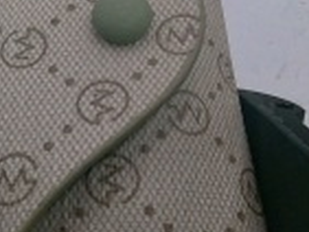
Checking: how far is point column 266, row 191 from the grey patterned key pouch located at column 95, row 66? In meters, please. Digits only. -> 0.039
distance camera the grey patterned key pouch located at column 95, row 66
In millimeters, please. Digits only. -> 77
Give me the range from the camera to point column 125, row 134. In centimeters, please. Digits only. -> 7.4
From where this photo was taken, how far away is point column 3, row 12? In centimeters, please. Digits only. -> 8.2
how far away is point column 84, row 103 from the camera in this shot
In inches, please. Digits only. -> 2.9
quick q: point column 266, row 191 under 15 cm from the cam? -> yes
